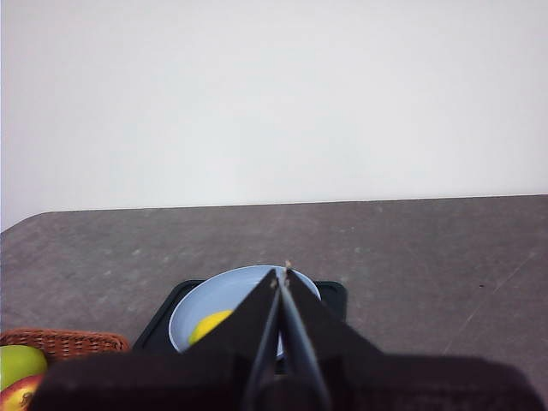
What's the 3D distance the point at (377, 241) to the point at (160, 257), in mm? 391 millimeters
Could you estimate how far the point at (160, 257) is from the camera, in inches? 28 inches
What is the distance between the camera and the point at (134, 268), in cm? 69 centimeters
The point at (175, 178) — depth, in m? 0.88 meters
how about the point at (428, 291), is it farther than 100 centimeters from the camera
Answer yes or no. No
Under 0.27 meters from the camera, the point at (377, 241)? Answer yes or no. No
